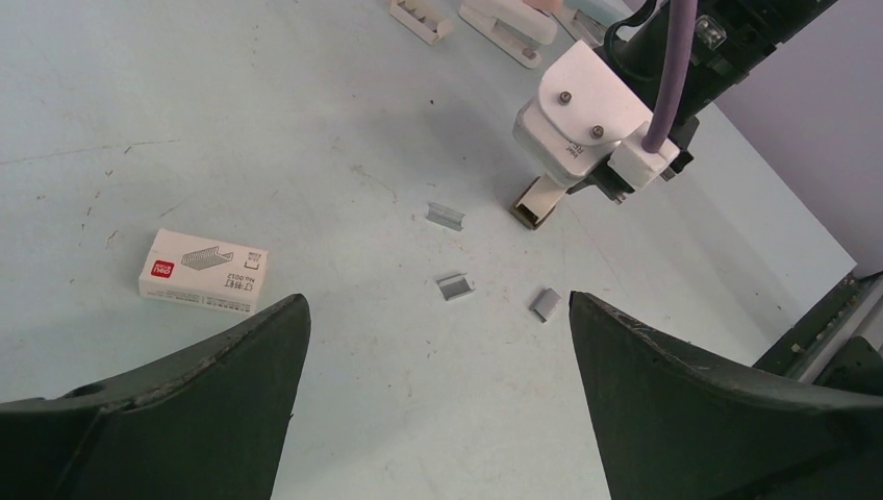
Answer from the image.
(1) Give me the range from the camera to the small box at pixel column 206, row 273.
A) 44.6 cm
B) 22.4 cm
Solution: B)
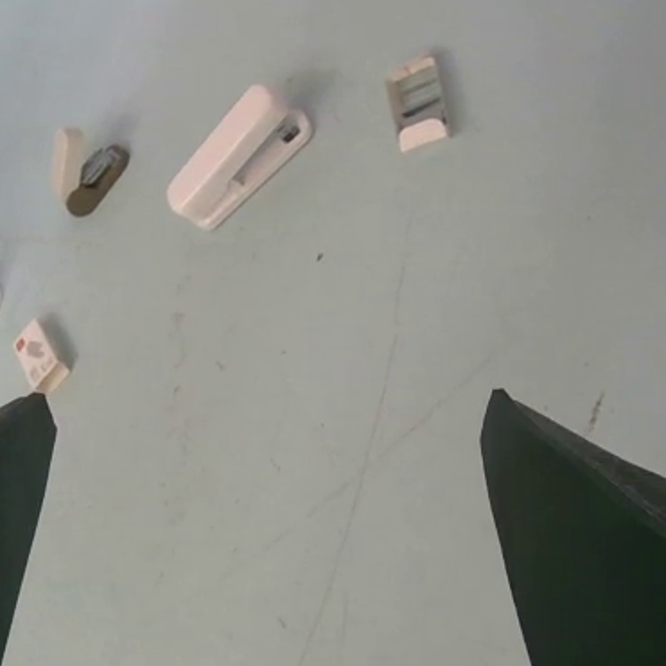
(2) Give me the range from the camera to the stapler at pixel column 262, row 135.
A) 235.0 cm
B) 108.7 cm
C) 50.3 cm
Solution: C)
